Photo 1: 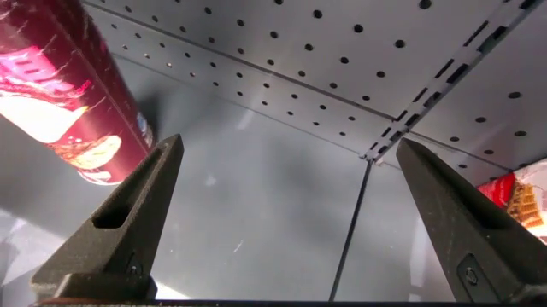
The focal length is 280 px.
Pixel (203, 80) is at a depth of 26 cm.
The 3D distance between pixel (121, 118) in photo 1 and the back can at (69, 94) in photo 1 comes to 4 cm.
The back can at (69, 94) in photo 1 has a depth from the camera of 14 cm.
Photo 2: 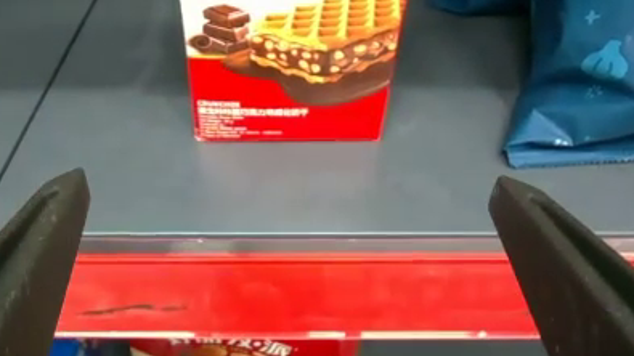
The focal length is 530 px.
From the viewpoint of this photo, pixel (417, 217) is 25 cm away.
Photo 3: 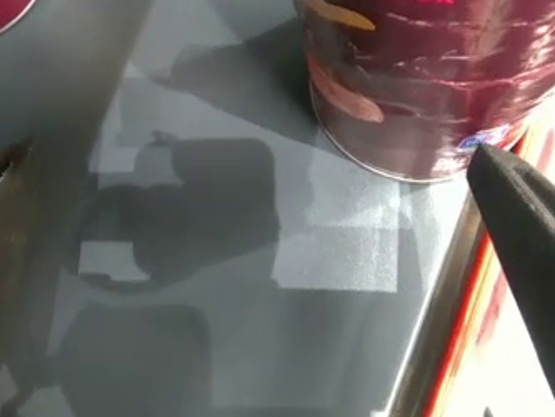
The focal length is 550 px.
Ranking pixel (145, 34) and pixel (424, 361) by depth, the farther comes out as pixel (145, 34).
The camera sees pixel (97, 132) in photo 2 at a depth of 29 cm.
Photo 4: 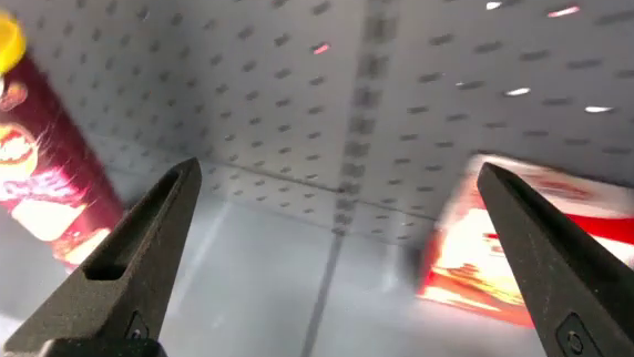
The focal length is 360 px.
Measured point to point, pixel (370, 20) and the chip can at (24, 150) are 22 cm apart.
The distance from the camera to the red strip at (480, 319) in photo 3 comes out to 16 cm.
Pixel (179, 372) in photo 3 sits 17 cm from the camera.
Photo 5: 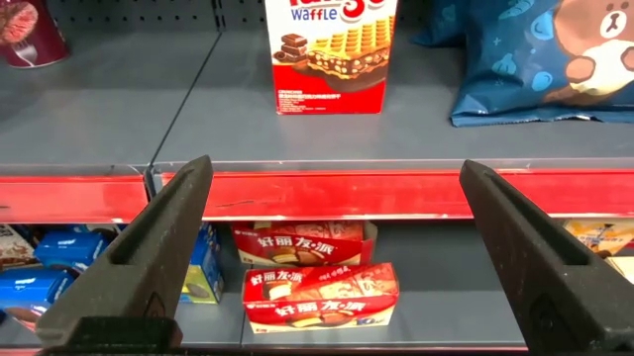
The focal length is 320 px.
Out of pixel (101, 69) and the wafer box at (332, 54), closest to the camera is the wafer box at (332, 54).
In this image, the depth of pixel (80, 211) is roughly 26 cm.
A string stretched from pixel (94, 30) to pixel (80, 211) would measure 34 cm.
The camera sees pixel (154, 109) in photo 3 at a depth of 18 cm.
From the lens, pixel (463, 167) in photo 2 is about 28 cm away.
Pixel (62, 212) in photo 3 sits 18 cm from the camera.
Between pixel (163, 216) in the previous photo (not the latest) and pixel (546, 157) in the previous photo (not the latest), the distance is 27 cm.
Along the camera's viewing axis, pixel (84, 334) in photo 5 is 6 cm out.
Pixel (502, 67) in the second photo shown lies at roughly 36 cm from the camera.
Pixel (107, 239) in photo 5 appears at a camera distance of 57 cm.
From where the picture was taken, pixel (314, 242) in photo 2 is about 23 cm away.
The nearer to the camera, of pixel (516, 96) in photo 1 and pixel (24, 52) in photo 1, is pixel (24, 52) in photo 1.
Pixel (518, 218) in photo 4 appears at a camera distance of 10 cm.
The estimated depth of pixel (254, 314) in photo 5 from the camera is 52 cm.
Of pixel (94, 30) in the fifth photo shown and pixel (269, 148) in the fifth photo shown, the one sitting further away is pixel (94, 30) in the fifth photo shown.
